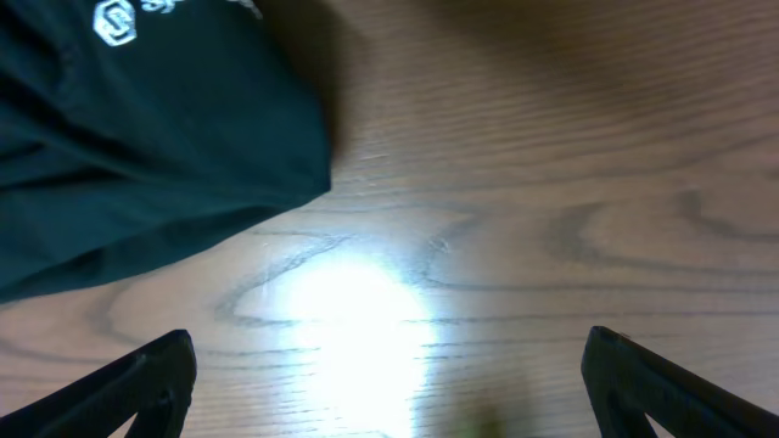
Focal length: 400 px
alignment offset from the tool axis to the embroidered white hexagonal logo at (112, 23): Left 5.3 inches, up 3.1 inches
the embroidered white hexagonal logo at (112, 23) approach-axis distance ahead of gripper: 5.5 inches
